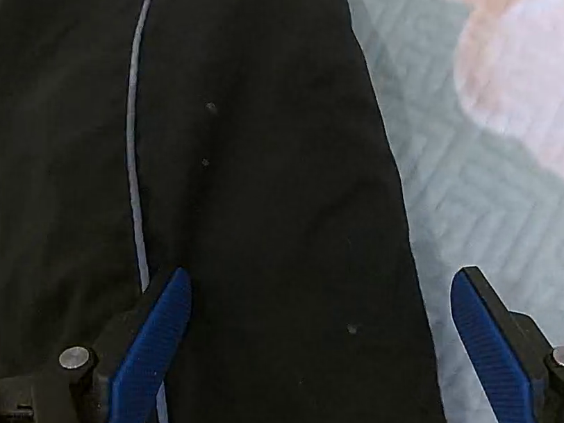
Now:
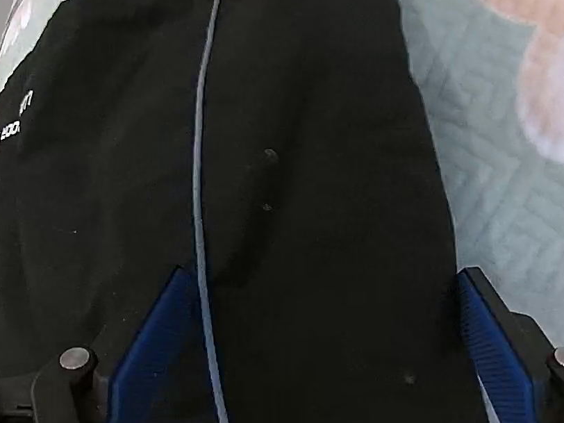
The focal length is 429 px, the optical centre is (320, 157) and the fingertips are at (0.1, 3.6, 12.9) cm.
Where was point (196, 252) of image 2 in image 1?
[132, 208]
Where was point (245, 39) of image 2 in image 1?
out of view
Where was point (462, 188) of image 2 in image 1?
[398, 156]
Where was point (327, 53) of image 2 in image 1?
[273, 10]
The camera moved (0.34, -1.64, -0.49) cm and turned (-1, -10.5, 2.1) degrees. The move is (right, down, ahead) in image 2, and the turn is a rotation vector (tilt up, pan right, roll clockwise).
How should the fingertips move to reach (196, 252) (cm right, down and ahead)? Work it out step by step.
Match in image 1: (132, 208)
Lens distortion: significant, but it mostly cancels in the depth
Without the rotation = (132, 208) rotated by (1, 10.5, -2.1) degrees = (222, 203)
Parallax in y = 203 - 252 = -49 px
Pixels from centre = 203 - 157 = 46 px
Depth = (focal length * move down - pixels from centre * move ahead) / parallax = (429 * (-1.64) - 46 * (-0.49)) / (-49) = (-703.56 - (-22.54)) / (-49) = -681.02 / (-49) = 13.9 cm
Right of the camera: about -4.2 cm
Down from the camera: about 3.2 cm
Offset = (right, down, depth) - fingertips = (-4.2, 3.2, 13.9) - (0.1, 3.6, 12.9) = (-4.3, -0.4, 1.0) cm
Between the fingers? maybe
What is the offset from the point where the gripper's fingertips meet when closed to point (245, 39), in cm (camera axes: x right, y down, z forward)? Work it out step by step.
Match in image 1: out of view, so can't triangulate
Depth: about 17.2 cm
Right of the camera: about -3.1 cm
Down from the camera: about -4.9 cm
Offset = (right, down, depth) - fingertips = (-3.1, -4.9, 17.2) - (0.1, 3.6, 12.9) = (-3.2, -8.5, 4.3) cm
Between the fingers? no
